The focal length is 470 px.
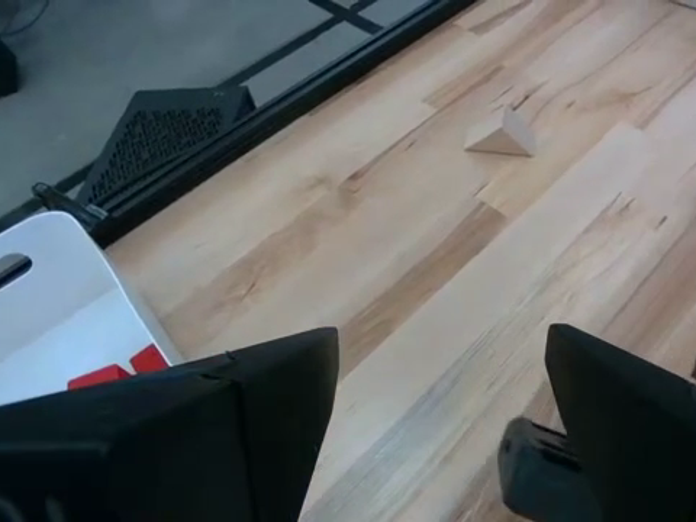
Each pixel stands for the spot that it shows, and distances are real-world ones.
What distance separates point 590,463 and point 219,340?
28.9 centimetres

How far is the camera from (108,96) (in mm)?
2053

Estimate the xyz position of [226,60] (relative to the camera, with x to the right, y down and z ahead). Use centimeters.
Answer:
(-50.9, -85.4, 206.5)

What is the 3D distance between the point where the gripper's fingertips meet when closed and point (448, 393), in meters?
0.192

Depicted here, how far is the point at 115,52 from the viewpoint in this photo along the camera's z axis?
2238 millimetres

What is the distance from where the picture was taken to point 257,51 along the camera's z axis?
6.773 feet

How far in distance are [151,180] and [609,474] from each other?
1.364 feet

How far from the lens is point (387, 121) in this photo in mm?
434

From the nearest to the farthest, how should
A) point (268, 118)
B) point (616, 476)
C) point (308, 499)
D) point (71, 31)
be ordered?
point (616, 476), point (308, 499), point (268, 118), point (71, 31)

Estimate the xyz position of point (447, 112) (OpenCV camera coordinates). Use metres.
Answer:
(0.092, -0.137, 0.427)

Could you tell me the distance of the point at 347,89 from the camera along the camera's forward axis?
1.540 feet

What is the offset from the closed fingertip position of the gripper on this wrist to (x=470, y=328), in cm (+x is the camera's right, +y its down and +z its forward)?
(6.0, 2.5, 19.8)

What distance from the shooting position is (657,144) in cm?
36.4

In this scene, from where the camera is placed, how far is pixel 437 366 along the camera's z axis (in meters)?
0.296

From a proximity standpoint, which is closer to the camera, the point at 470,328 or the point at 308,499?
the point at 308,499

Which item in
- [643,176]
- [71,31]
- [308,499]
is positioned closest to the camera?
[308,499]

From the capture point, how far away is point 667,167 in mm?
350

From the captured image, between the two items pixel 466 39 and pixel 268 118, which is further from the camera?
pixel 466 39

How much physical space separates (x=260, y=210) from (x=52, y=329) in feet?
0.568

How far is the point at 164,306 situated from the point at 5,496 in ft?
1.116

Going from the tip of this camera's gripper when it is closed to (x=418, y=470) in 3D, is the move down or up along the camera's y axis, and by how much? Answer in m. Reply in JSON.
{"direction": "down", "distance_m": 0.100}

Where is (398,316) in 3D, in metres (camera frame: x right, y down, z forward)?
(0.035, 0.038, 0.321)

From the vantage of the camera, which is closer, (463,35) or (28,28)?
(463,35)

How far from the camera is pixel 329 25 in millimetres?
2086

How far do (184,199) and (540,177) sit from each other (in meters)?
0.299

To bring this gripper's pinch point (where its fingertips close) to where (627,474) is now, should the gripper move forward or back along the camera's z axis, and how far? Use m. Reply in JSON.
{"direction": "back", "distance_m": 0.038}

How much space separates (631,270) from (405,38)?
13.02 inches
